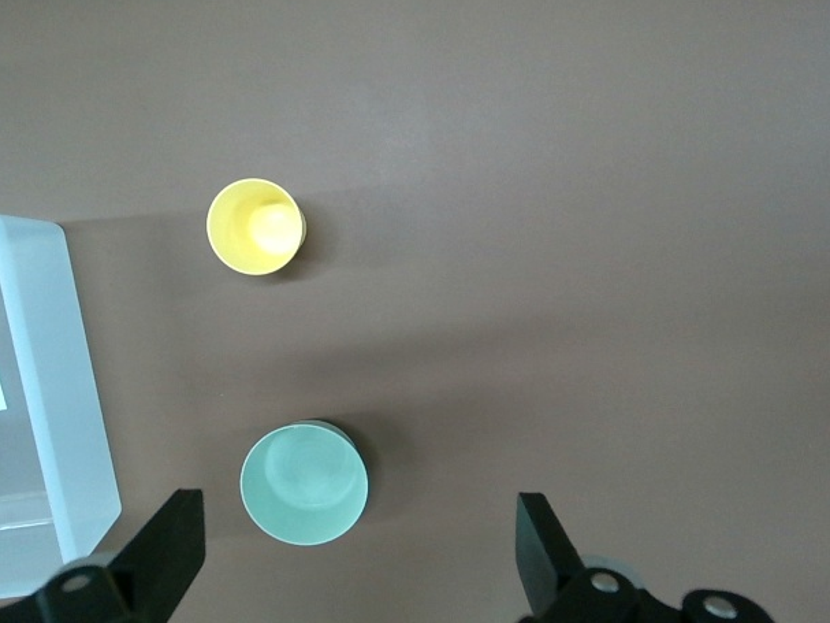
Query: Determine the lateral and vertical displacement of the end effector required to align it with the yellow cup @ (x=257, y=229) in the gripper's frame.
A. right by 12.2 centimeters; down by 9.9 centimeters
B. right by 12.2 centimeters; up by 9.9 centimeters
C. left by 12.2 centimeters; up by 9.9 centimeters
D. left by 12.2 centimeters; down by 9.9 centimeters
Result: C. left by 12.2 centimeters; up by 9.9 centimeters
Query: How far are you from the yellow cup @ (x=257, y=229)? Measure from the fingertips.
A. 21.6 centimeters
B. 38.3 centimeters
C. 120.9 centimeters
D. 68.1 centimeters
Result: B. 38.3 centimeters
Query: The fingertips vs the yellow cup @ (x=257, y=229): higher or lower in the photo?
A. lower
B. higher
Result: A. lower
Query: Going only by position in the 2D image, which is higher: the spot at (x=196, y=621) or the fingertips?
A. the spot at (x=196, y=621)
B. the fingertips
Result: B. the fingertips
